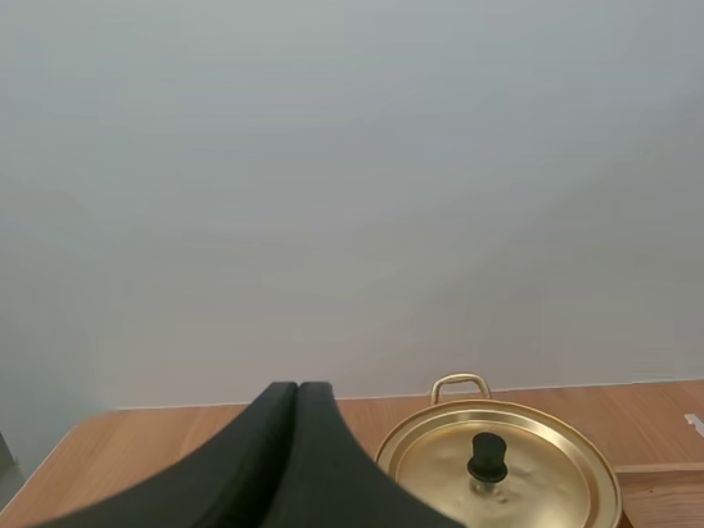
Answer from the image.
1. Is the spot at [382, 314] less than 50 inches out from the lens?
yes
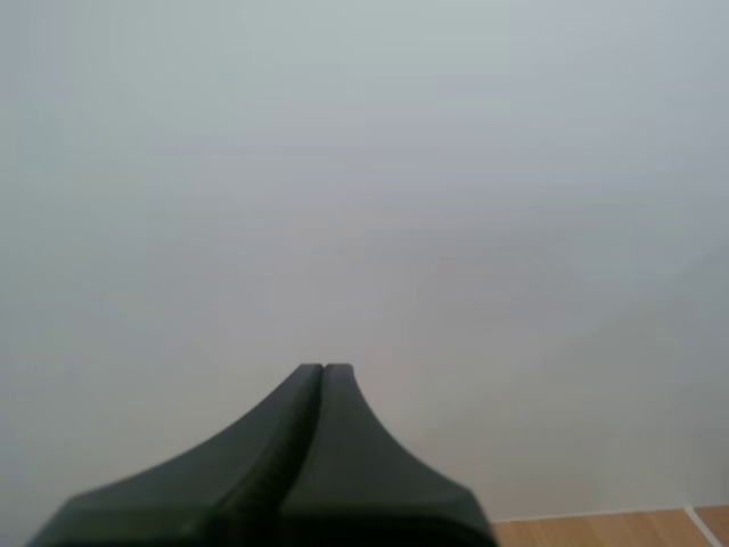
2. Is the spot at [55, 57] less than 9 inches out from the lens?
no
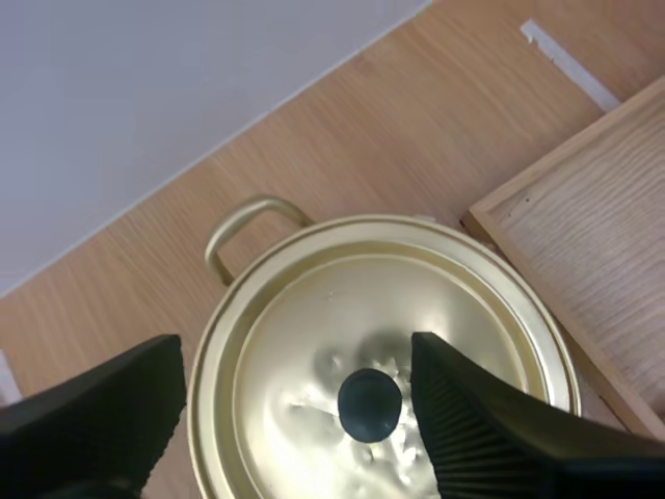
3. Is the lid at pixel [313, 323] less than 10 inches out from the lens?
yes
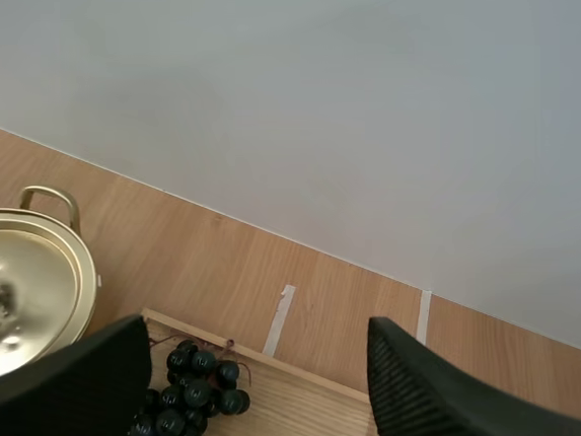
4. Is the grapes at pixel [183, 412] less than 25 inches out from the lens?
yes
